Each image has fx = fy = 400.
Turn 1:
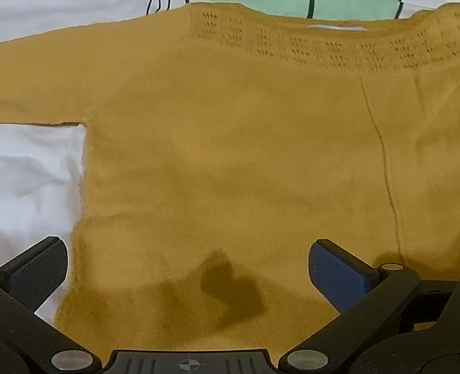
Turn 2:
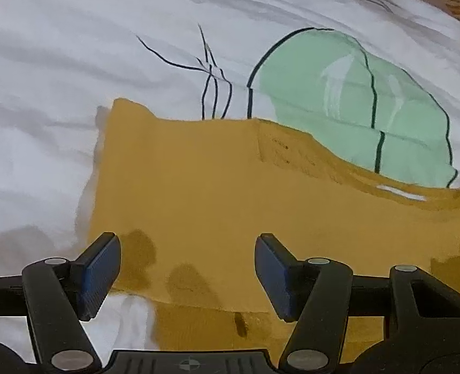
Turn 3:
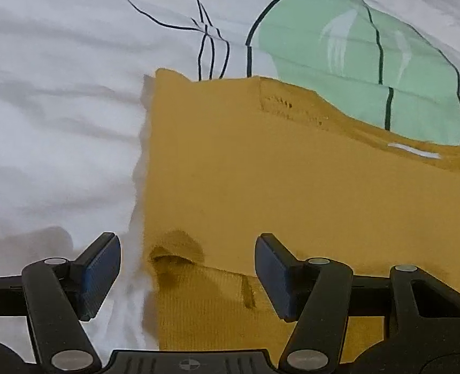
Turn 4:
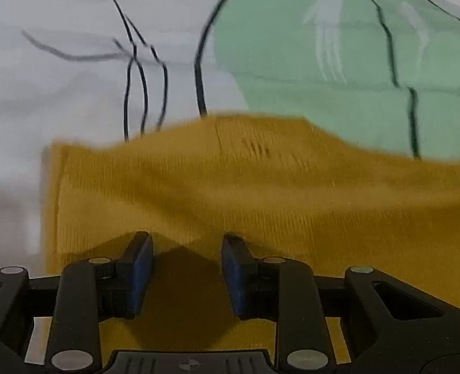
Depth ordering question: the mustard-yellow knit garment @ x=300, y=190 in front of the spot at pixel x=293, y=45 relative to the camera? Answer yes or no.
yes

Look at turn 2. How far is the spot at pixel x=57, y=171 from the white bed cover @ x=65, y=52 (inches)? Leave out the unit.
5.0

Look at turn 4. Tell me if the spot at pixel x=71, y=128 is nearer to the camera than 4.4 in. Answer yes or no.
no

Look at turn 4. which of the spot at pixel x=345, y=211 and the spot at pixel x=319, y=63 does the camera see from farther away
spot at pixel x=319, y=63

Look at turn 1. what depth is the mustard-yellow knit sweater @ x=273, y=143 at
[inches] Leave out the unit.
10.3

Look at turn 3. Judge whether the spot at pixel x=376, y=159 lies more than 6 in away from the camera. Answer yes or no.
yes

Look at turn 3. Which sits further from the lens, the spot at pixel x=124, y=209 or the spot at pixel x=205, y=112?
spot at pixel x=205, y=112

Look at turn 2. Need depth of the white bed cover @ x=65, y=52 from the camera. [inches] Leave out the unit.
11.7

